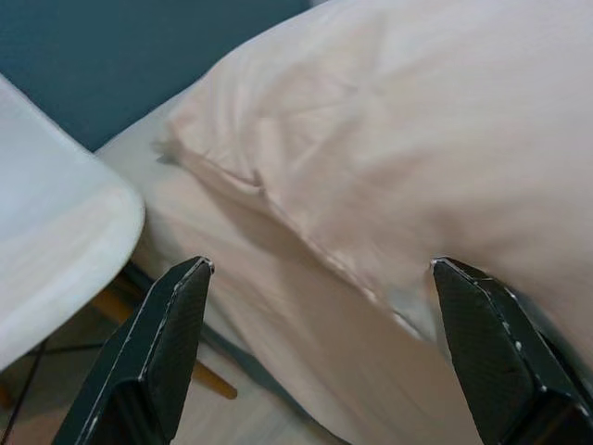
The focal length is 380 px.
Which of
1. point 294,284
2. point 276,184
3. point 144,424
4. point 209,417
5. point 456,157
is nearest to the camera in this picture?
point 144,424

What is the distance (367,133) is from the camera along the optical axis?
136 millimetres

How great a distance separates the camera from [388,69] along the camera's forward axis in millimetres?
143

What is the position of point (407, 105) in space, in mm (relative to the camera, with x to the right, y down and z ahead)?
(36, -38, 124)

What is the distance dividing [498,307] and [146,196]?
0.52m

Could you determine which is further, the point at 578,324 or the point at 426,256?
the point at 426,256

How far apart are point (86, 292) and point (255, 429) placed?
1.334 ft

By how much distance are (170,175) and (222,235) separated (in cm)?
17.1

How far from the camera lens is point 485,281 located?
0.09 metres

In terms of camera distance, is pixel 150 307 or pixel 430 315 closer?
pixel 150 307

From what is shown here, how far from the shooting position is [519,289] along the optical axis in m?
0.09

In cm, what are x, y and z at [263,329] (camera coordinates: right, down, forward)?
(-3.9, 11.9, 41.6)

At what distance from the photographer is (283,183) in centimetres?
20.4

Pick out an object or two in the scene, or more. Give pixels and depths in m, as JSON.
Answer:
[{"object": "white chair", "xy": [56, 251], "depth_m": 0.459}]

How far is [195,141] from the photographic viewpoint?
40.3 centimetres

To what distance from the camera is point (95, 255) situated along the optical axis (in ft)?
1.42

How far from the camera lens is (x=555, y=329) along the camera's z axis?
0.276 ft
